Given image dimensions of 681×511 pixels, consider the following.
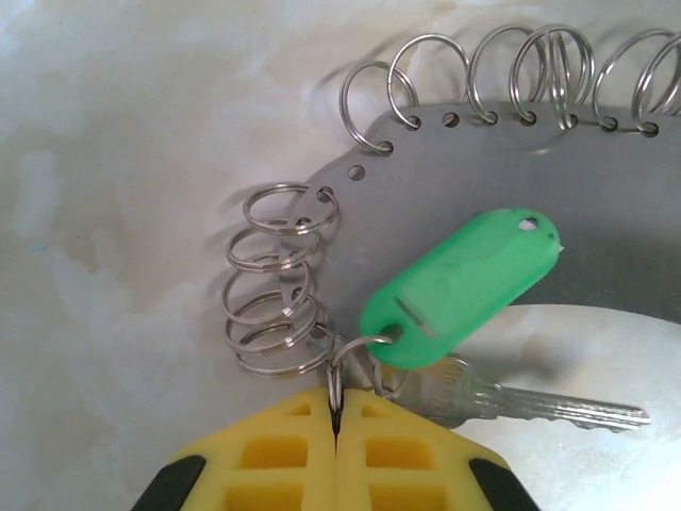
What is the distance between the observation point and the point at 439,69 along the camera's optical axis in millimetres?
113

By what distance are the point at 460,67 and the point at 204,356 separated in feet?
0.337

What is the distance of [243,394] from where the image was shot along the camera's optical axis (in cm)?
10.6

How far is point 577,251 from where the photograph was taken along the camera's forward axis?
100 millimetres

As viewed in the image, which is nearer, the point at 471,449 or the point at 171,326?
the point at 471,449

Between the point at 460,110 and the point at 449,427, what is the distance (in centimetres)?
7.9

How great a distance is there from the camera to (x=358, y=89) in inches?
4.52

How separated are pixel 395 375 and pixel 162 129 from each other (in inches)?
3.63

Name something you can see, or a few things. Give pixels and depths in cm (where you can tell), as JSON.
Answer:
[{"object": "keys", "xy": [458, 287], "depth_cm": 8.9}, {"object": "keyring", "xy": [479, 170]}]

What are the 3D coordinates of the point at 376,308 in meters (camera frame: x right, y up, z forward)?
(0.010, -0.011, 0.094)

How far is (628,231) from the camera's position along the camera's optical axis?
9.9cm

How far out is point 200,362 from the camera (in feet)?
0.353

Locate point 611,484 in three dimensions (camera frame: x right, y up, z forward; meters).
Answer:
(0.064, -0.052, 0.095)

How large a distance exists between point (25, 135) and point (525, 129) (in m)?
0.140

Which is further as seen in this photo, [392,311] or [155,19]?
[155,19]

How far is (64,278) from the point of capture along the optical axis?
0.114 m

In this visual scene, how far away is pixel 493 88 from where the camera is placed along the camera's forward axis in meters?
0.111
